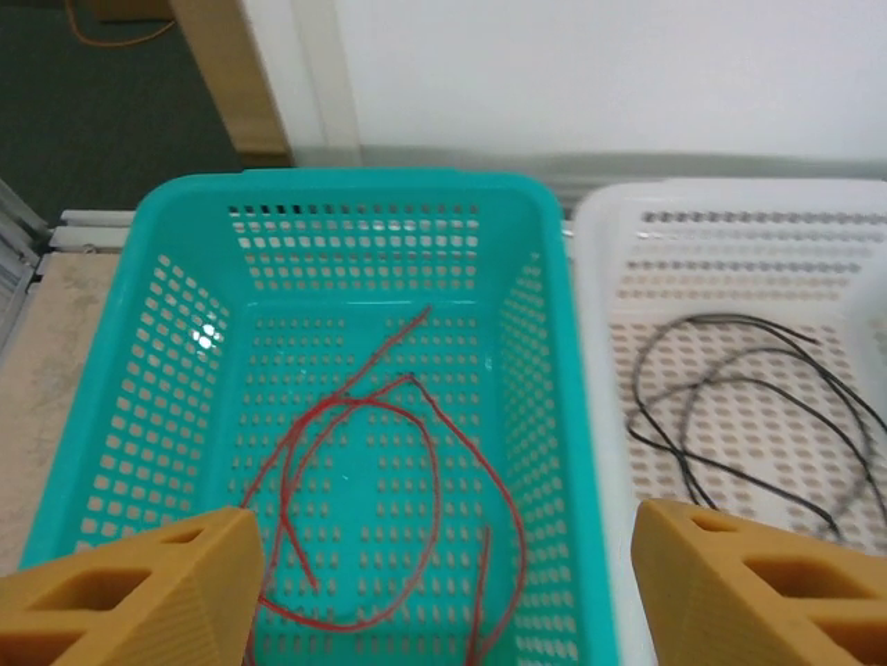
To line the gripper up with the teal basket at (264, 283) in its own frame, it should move 13.4 cm left and 7.5 cm down.
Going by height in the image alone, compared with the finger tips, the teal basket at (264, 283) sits higher.
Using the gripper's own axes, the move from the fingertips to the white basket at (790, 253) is 24.2 cm right, 4.4 cm down and 29.0 cm forward.
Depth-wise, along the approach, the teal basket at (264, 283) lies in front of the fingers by 31.0 cm.
